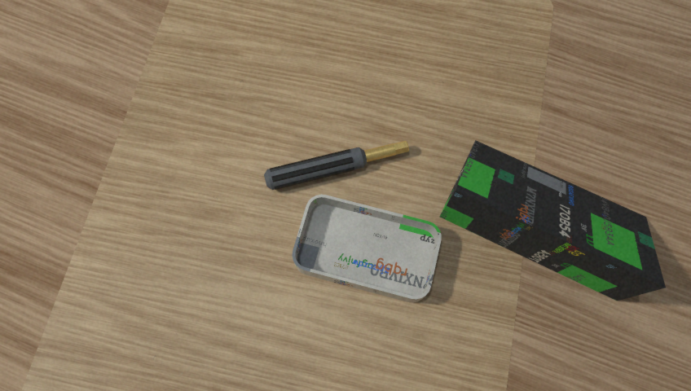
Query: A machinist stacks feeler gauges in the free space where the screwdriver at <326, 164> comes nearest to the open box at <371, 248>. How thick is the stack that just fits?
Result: ~1.4 cm
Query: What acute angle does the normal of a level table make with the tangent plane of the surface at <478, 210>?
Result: ~0 degrees
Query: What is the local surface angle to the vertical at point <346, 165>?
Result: ~39 degrees
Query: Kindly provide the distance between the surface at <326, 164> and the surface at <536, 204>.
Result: ~14.2 cm
